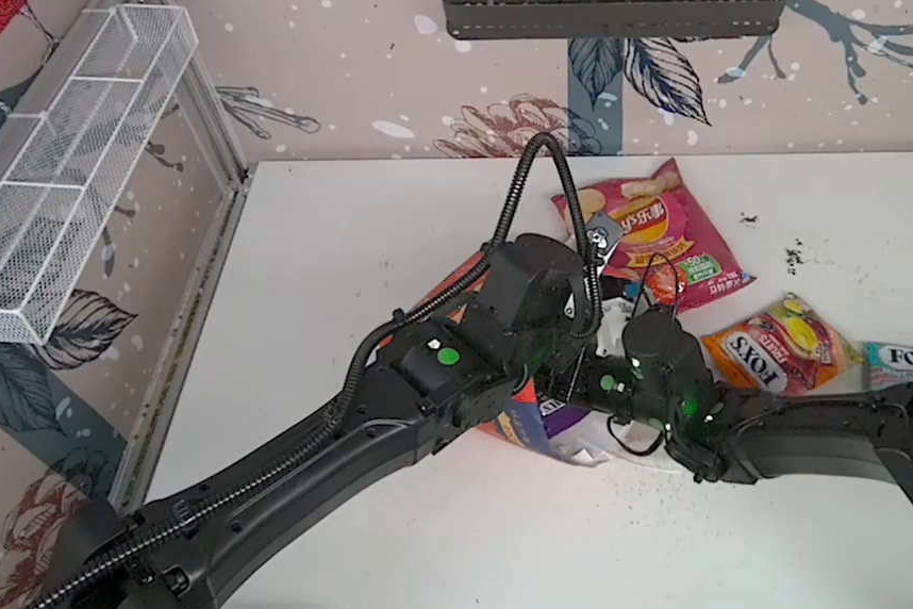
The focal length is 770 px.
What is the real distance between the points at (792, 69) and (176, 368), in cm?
97.7
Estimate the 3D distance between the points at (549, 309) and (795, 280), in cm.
60.6
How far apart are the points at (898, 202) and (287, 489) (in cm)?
101.7
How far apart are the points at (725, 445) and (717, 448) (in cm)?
0.8
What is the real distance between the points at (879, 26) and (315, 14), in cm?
79.2
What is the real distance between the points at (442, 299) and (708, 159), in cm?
72.1
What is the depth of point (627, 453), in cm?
80.2
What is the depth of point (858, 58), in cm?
114.4
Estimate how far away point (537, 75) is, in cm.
114.9
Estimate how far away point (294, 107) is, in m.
1.197
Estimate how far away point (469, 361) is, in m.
0.552
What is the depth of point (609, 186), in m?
1.147
